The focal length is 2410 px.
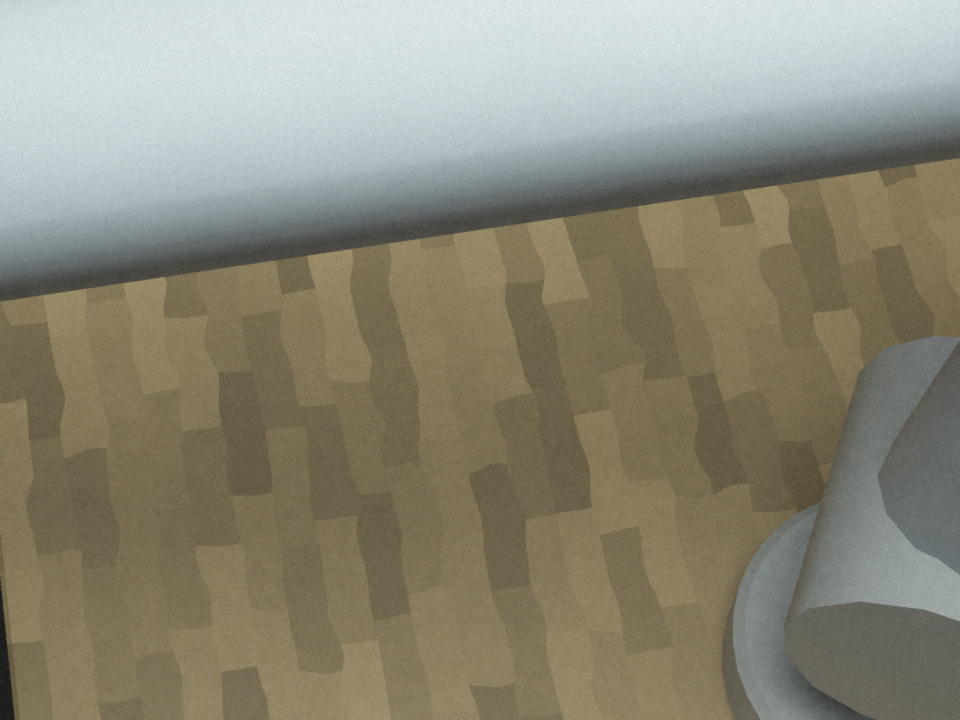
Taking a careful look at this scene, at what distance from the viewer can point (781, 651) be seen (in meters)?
0.904

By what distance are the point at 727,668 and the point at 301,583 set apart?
0.169 m

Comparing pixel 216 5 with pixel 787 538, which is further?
pixel 787 538

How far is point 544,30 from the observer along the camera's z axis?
1.703 ft

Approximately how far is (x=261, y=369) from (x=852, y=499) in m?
0.282

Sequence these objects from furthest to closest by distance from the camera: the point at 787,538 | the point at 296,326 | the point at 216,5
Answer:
the point at 296,326
the point at 787,538
the point at 216,5

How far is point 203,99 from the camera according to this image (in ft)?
1.740

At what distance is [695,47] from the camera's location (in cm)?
51.4

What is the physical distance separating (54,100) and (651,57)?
0.133m

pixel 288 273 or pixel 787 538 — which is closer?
pixel 787 538

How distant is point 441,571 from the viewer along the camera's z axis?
0.949 meters

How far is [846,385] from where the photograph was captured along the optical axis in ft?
3.287

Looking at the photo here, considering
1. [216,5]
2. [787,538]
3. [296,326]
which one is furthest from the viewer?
[296,326]

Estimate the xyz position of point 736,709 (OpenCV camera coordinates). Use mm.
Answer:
(98, 133, 918)

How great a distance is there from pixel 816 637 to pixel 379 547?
209mm

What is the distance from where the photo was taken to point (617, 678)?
93.2cm

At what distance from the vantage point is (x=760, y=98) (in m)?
0.518

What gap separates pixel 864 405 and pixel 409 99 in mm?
353

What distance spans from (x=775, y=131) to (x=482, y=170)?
0.065 meters

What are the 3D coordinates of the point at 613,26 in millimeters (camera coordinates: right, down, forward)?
(29, -71, 517)

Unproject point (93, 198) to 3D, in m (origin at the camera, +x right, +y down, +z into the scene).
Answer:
(-0.087, -0.036, 0.540)

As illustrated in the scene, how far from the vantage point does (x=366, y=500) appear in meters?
0.962
